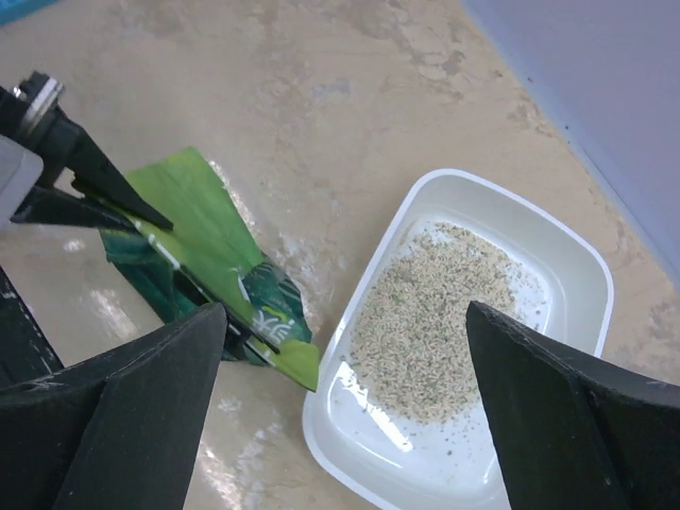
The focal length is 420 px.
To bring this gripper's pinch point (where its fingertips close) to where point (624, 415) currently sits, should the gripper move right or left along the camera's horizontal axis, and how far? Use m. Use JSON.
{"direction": "right", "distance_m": 0.044}

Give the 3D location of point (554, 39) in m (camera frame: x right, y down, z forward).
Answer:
(0.289, -0.312, 0.581)

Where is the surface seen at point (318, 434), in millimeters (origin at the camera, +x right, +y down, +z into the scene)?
(-30, 169, 408)

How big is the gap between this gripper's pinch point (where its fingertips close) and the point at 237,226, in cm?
22.3

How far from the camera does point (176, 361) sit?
109 mm

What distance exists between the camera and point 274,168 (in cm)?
52.1

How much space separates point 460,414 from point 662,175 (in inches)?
16.70

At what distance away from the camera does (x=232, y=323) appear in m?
0.287

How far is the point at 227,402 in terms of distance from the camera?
1.485 ft

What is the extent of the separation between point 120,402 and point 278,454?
0.412m

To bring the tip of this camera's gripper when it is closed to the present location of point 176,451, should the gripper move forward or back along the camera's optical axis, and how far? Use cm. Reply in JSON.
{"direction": "back", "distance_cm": 4.1}

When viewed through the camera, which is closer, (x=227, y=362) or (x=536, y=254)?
(x=227, y=362)

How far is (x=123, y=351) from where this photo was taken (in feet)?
0.321

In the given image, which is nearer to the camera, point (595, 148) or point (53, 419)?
point (53, 419)

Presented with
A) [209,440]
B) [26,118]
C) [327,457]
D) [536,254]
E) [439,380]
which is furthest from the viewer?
[536,254]

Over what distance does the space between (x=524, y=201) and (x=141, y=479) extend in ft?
1.586

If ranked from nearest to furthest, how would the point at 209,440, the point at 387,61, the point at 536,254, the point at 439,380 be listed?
the point at 209,440 → the point at 439,380 → the point at 536,254 → the point at 387,61

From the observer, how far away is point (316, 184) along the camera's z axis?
1.728 feet

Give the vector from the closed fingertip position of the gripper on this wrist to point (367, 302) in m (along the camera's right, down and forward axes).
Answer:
(0.024, 0.031, 0.349)

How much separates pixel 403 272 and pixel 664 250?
0.408 meters

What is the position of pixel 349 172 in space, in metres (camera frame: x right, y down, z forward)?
(0.001, -0.114, 0.539)

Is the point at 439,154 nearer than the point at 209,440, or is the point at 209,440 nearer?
the point at 209,440

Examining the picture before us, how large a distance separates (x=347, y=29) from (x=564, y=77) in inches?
12.58

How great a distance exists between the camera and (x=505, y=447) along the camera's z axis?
0.113 m

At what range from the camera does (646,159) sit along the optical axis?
56.7 cm

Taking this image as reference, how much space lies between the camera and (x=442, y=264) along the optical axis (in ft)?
1.733

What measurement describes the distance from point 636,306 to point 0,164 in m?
0.690
